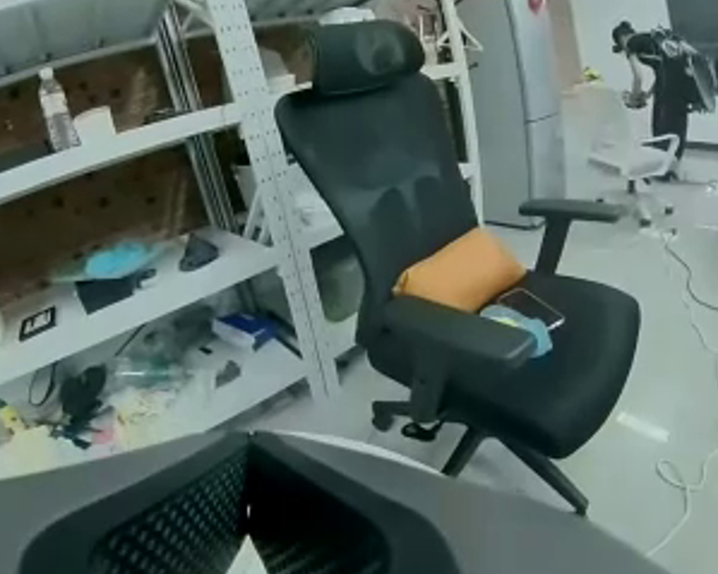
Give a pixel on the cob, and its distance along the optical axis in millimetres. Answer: I can't spot any cob.
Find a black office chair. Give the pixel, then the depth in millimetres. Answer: (572, 363), 659 mm
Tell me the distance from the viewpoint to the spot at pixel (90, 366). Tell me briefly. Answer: Roughly 1164 mm from the viewpoint.
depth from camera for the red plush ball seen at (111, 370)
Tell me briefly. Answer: I can't see the red plush ball here.
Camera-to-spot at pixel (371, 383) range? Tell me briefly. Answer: Roughly 1329 mm from the viewpoint.
